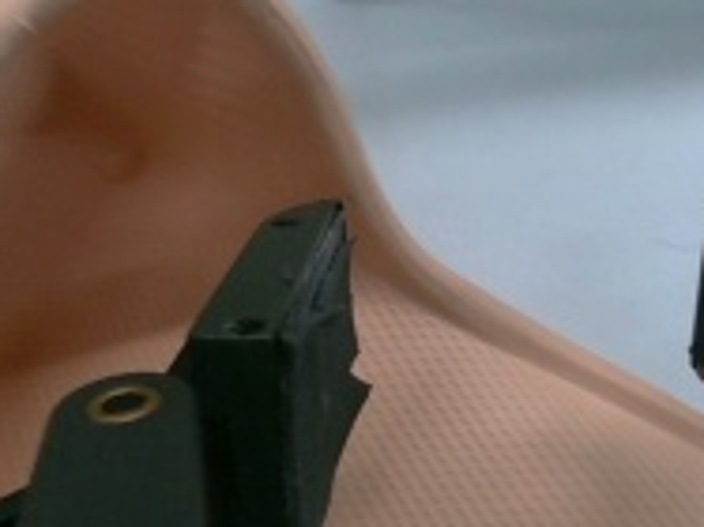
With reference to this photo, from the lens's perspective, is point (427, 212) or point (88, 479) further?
point (427, 212)

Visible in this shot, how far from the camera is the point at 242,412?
79 mm

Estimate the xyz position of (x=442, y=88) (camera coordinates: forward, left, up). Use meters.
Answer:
(0.200, -0.022, 0.043)

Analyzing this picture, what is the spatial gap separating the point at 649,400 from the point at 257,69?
8.2cm

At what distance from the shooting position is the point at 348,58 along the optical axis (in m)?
0.207

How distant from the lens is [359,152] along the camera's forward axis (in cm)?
13.4

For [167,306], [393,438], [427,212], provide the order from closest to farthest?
[393,438]
[167,306]
[427,212]

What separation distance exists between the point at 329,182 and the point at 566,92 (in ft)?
0.287

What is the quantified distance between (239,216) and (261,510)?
3.05 inches

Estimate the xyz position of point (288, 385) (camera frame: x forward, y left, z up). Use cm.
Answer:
(7.8, 0.6, -1.1)

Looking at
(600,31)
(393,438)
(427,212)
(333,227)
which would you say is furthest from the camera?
(600,31)

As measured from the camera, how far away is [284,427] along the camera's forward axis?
7.9 cm

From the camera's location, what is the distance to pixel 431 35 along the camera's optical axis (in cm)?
21.0

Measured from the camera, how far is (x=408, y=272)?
5.37 inches

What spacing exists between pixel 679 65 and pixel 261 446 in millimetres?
168

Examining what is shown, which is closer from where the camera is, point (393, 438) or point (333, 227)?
point (333, 227)

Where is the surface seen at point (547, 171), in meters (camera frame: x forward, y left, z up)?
(0.185, -0.045, 0.021)

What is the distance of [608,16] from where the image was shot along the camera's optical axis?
21.2 cm

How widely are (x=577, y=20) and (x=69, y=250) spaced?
0.449ft

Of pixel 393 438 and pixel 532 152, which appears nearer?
pixel 393 438

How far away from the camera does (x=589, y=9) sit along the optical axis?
213mm

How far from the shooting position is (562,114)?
7.64 inches
